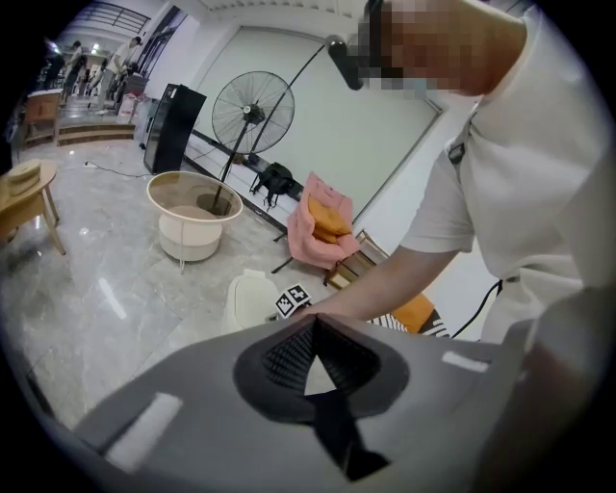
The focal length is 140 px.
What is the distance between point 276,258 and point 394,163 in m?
1.802

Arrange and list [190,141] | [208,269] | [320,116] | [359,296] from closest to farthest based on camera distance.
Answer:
[359,296]
[208,269]
[320,116]
[190,141]

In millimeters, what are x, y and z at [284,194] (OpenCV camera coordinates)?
(-343, -676, 1858)

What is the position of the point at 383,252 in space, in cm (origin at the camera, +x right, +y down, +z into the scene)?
(80.7, 7.8, 150.0)

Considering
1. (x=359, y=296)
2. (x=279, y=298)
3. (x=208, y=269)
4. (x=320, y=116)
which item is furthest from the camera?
(x=320, y=116)

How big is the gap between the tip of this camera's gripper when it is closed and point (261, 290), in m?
0.560

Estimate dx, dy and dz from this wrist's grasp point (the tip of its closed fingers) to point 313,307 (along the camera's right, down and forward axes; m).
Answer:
(0.001, 0.122, 0.281)

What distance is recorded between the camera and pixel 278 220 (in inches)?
73.73

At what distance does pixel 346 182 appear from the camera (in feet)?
5.665

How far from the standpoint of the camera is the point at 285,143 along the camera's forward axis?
166.6 cm

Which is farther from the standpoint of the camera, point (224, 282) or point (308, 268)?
point (308, 268)

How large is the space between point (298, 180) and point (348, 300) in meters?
1.812

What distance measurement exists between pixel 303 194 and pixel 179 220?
1016mm

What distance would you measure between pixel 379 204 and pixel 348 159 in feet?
2.224

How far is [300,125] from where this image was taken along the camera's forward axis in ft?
5.051

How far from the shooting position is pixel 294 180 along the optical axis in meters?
1.787

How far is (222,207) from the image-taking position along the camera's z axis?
3.345 ft

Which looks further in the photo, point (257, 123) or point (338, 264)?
point (338, 264)

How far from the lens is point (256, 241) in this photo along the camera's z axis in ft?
4.856

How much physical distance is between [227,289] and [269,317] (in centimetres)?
62.1

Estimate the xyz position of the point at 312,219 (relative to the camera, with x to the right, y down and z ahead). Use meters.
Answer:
(0.016, -0.204, 1.098)

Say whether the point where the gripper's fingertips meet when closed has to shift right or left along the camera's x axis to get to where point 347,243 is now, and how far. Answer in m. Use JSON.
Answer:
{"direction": "right", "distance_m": 0.359}

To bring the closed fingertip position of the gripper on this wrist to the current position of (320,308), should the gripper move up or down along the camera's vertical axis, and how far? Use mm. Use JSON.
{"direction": "down", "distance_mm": 118}

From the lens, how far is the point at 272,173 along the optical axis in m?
1.640

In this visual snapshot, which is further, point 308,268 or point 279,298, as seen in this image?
point 308,268

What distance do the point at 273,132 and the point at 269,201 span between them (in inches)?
33.14

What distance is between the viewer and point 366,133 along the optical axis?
143.9cm
